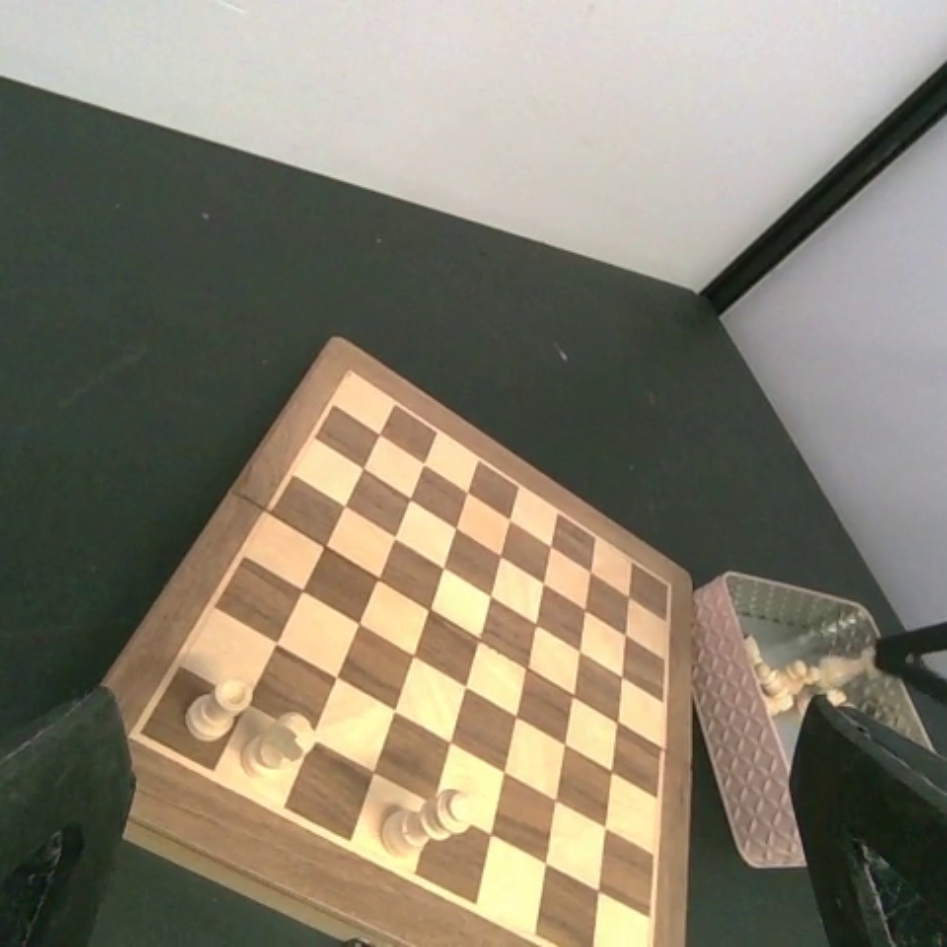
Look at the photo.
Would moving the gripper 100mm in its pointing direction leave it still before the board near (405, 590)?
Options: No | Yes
Yes
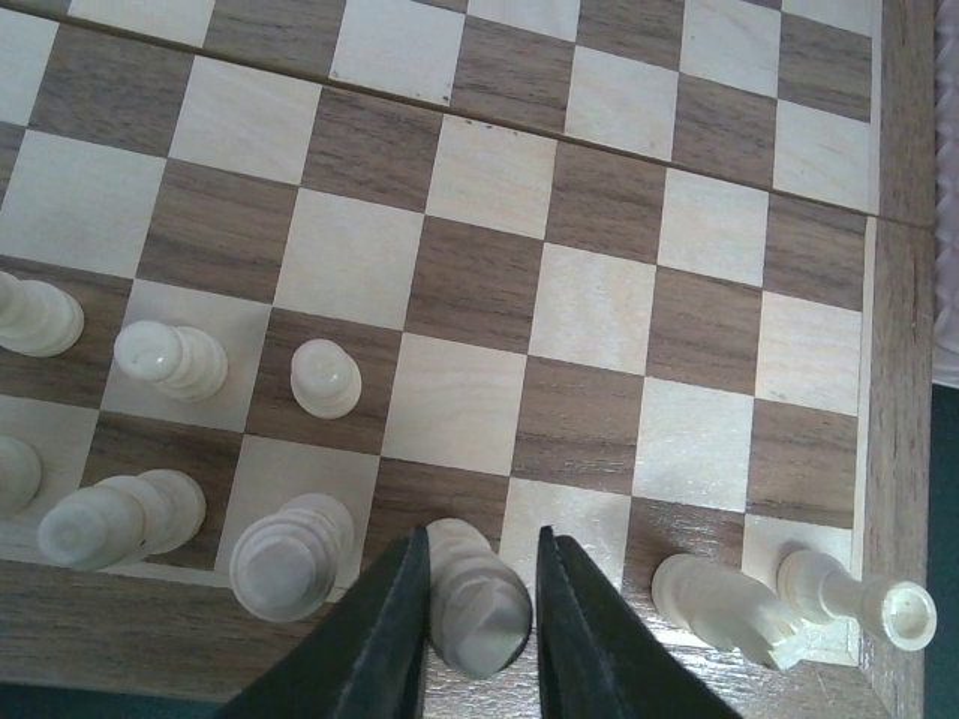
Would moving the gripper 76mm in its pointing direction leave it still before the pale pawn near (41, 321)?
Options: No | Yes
No
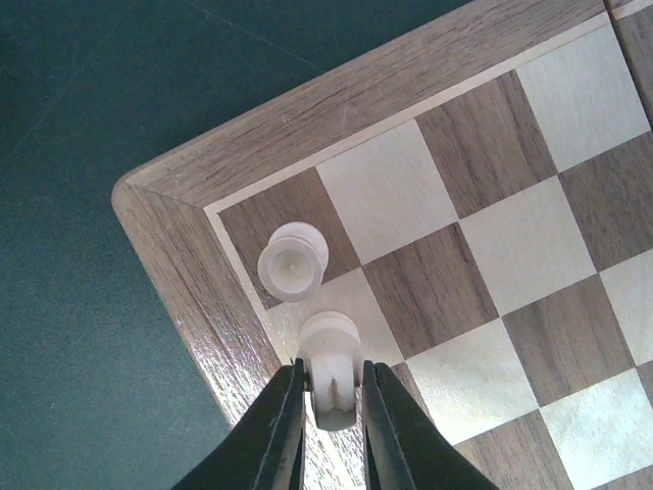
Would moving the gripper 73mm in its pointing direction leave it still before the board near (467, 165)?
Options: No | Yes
No
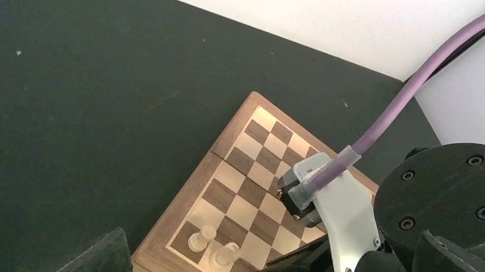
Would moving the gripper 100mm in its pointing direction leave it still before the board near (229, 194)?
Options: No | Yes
Yes
